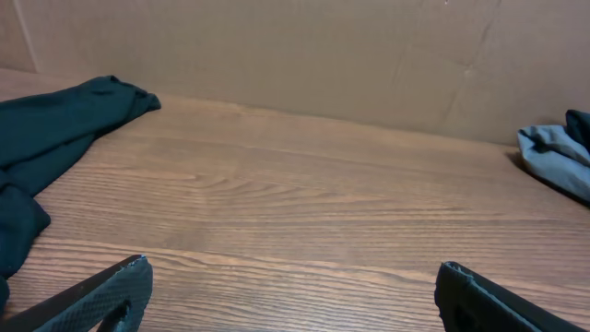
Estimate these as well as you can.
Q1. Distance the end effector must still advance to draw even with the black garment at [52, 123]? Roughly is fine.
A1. roughly 0.29 m

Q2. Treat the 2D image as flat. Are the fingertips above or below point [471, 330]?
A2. above

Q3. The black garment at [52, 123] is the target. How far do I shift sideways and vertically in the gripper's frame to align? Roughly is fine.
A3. 0.31 m to the left; 0.04 m down

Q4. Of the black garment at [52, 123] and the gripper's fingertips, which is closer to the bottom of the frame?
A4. the gripper's fingertips

